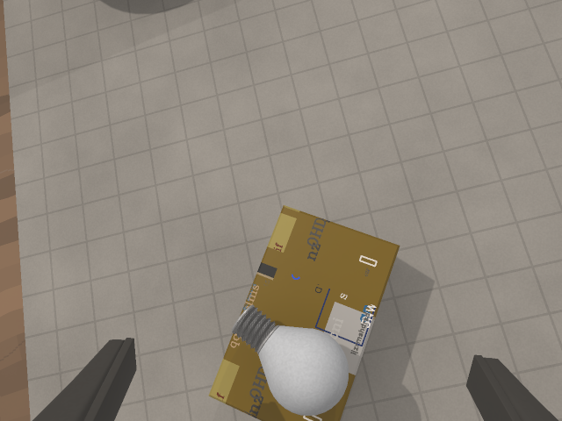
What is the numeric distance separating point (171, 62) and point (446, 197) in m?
0.148

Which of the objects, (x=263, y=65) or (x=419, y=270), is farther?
(x=263, y=65)

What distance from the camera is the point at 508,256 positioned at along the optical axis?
7.17 inches

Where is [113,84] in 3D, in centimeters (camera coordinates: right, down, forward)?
(-8.5, -6.4, 22.9)

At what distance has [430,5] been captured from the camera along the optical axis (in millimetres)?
213

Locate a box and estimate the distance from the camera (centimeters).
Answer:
[312,294], 16.4 centimeters

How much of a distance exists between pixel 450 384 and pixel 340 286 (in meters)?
0.061

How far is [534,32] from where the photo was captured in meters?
0.202

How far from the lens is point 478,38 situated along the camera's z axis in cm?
20.6

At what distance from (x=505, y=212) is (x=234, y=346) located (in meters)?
0.123

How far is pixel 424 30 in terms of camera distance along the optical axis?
0.690ft

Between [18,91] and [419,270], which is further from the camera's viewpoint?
[18,91]

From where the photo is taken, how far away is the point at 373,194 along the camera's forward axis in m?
0.196

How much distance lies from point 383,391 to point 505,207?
0.297 feet

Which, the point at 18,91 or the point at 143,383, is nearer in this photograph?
the point at 143,383

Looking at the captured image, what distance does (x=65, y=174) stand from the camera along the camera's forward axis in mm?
221

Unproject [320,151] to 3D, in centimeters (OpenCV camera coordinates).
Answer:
(1.8, -2.7, 20.4)

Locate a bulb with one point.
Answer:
(296, 362)

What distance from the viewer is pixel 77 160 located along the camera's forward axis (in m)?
0.222
